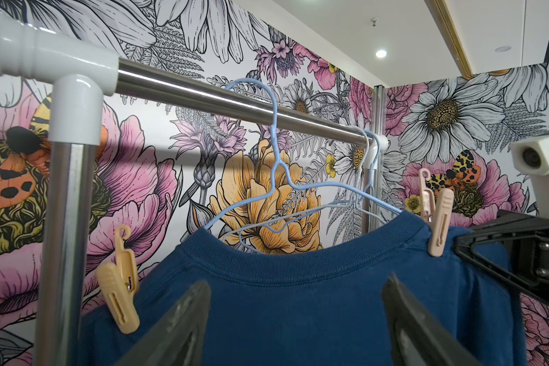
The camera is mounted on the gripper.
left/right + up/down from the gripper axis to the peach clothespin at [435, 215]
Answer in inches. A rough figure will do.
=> In the gripper frame, pointing the fingers straight at the peach clothespin at [435, 215] calls for a shift of 5 inches to the right and 2 inches down.
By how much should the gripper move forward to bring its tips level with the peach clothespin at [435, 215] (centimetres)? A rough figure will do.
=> 11 centimetres in the pointing direction.
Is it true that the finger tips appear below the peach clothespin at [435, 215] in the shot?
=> Yes.
